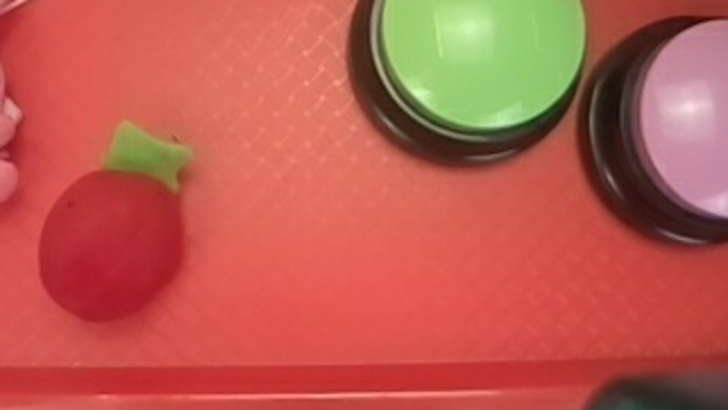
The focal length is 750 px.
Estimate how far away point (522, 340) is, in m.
0.286
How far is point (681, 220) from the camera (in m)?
0.270
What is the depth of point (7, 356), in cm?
28.0
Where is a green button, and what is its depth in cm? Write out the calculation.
Pixel: (484, 26)
Edge pixels: (379, 31), (583, 31)
Span in the image = 583 - 379 = 204 px
True span ~ 7.3 cm
Distance = focal length * true span / span in the image = 750 * 7.3 / 204 = 26.8 cm
